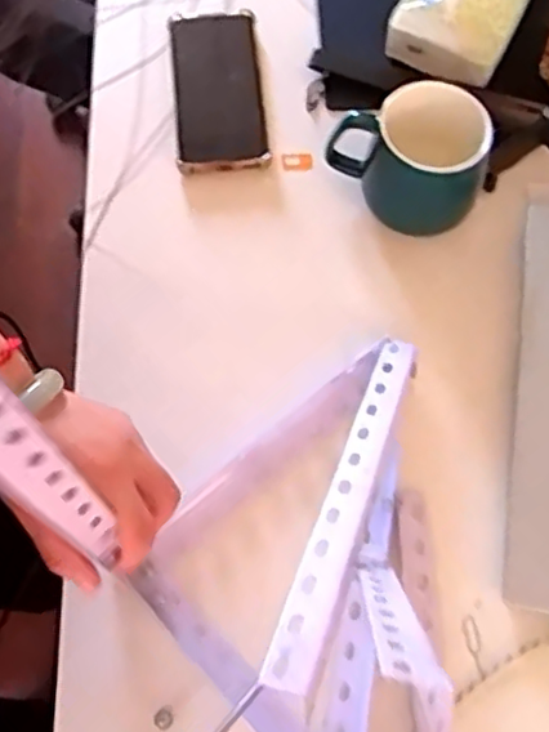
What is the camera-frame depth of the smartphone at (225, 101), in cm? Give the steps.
Edges: (207, 13), (225, 169)
Actual size across the view ≈ 13.6 cm
Apparent size = √((225 - 207)² + (169 - 13)²) = 157 px
Focal length ≈ 810 px
Distance from the camera = focal length × actual size / apparent size = 810 × 13.6 / 157 = 70.2 cm
